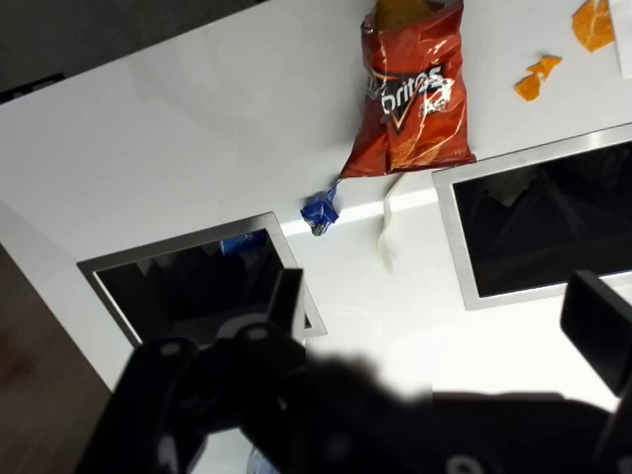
the spot at x=133, y=307 or the spot at x=521, y=431 in front = spot at x=521, y=431
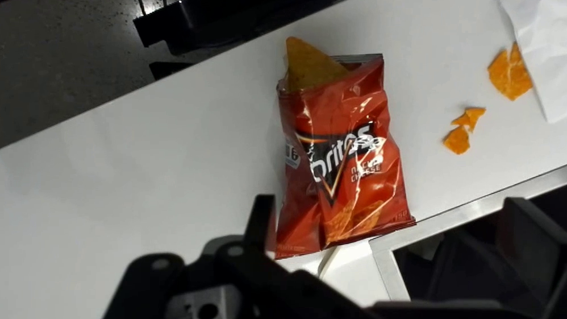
the spot at x=4, y=61 or the spot at x=449, y=80 in front = spot at x=449, y=80
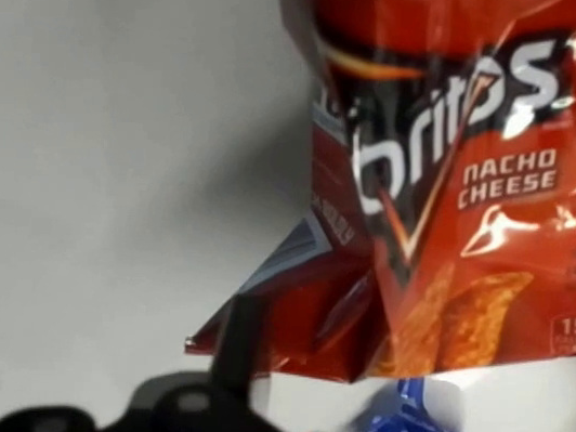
the spot at x=299, y=405 or the spot at x=482, y=230 in front = spot at x=482, y=230
